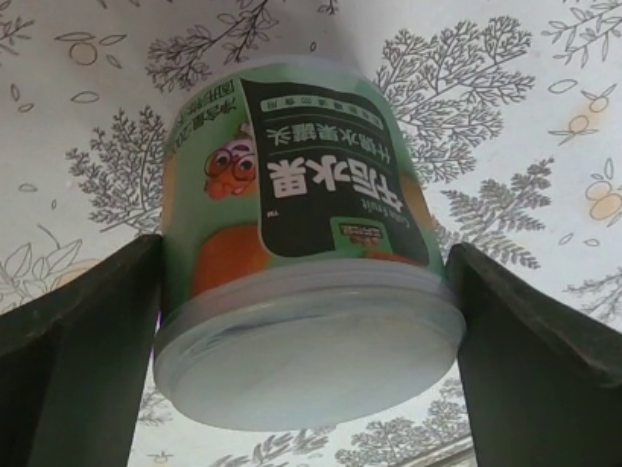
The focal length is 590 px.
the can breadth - 0.060 meters.
